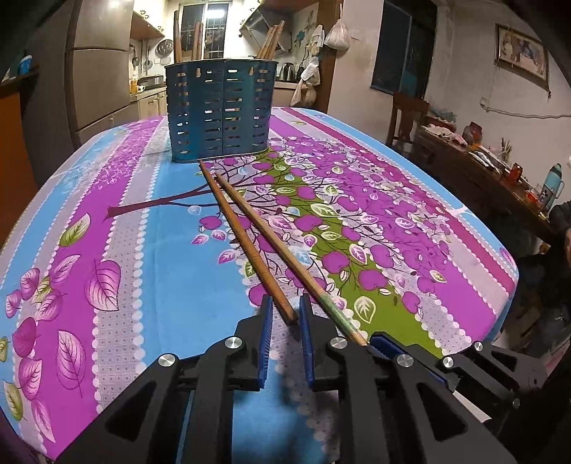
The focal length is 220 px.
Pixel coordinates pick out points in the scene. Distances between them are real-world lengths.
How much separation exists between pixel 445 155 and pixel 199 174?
1078 millimetres

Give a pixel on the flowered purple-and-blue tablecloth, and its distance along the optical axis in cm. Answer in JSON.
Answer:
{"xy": [107, 221], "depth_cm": 17.1}

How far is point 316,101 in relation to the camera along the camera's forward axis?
1375mm

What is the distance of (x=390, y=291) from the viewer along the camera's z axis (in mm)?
151

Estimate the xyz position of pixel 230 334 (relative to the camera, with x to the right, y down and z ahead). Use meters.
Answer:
(-0.032, 0.053, 0.117)

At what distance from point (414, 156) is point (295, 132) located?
1.67 m

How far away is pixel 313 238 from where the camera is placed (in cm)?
18.4

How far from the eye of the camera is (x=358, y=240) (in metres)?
0.19

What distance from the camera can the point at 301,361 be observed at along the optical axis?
110mm

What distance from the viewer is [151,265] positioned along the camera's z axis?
144 mm

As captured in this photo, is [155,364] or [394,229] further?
[394,229]

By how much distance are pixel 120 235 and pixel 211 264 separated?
10.1 centimetres

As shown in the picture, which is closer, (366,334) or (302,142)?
(366,334)

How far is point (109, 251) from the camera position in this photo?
14.5 centimetres

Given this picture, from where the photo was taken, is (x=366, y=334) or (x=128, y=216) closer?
(x=366, y=334)

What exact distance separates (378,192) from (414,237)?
86 millimetres

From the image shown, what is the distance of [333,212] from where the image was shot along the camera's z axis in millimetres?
214

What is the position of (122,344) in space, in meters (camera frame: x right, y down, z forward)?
(-0.099, 0.062, 0.097)
